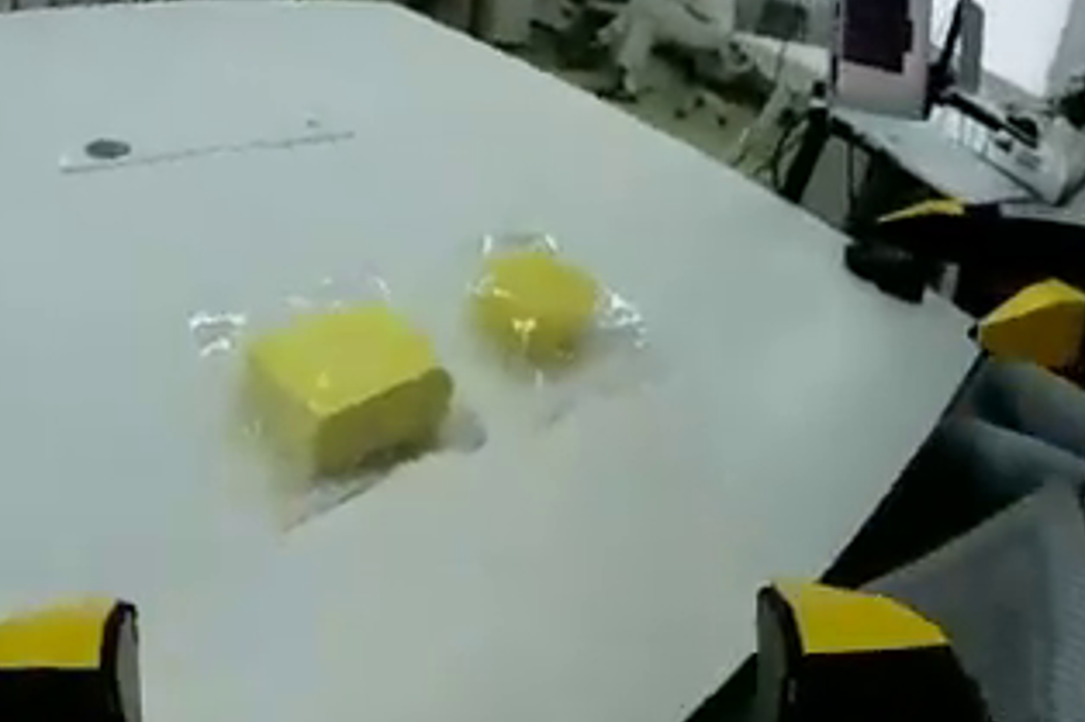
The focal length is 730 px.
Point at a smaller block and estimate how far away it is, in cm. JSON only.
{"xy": [537, 302], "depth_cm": 45.3}
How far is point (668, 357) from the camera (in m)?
0.494
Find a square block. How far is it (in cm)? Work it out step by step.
Location: (340, 381)
Endpoints: (259, 426), (433, 351)
Span in the image = sqrt((433 - 259)^2 + (426 - 351)^2) = 189 px
Real span ≈ 9.8 cm
Depth = focal length * real span / span in the image = 730 * 9.8 / 189 = 37.9 cm
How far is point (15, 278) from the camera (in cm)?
41.9
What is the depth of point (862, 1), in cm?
85.6
